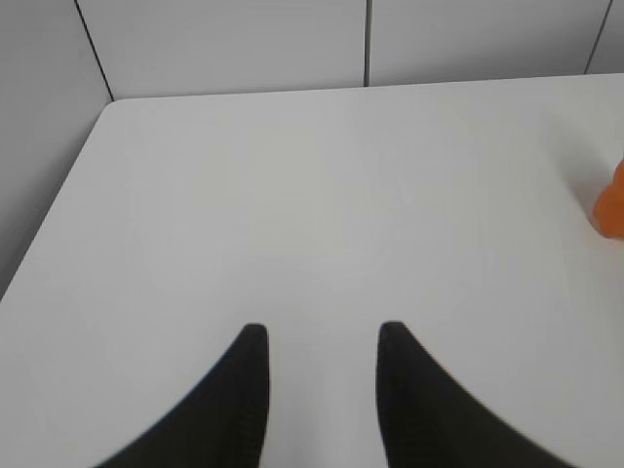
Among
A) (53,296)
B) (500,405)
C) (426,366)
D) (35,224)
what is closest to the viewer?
(426,366)

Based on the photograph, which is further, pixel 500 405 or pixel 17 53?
pixel 17 53

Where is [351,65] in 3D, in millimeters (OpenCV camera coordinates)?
(60, -230, 728)

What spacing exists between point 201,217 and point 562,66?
0.61m

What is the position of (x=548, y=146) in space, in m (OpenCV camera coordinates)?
(0.280, -0.084, 0.573)

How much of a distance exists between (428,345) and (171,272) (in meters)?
0.24

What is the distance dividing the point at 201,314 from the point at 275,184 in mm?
185

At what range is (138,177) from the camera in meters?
0.57

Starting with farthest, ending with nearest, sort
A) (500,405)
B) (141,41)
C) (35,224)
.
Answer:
(141,41), (35,224), (500,405)

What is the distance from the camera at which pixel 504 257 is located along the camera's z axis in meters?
0.45

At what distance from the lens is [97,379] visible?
1.233ft

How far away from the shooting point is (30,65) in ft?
1.78

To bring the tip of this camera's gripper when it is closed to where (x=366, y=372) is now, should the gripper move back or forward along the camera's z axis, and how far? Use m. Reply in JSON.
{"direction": "forward", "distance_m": 0.251}

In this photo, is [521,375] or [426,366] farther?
[521,375]

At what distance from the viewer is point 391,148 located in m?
0.59

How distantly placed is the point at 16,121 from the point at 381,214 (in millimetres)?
402

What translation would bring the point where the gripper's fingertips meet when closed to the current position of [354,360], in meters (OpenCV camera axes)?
(0.031, 0.077, 0.259)

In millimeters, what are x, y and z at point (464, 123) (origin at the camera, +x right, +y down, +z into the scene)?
(196, -122, 620)

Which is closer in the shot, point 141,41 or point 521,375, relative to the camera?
point 521,375

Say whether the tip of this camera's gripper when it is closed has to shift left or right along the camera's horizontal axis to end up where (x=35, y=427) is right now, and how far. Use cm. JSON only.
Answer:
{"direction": "left", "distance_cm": 20.3}

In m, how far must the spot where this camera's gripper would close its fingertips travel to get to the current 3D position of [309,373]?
0.27

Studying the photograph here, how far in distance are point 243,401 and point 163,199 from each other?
476 millimetres

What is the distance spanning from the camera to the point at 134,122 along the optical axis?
661 mm

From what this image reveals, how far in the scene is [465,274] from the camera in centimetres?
43.6

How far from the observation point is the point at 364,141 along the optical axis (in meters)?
0.60

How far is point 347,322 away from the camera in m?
0.41

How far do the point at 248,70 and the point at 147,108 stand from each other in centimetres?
15.7
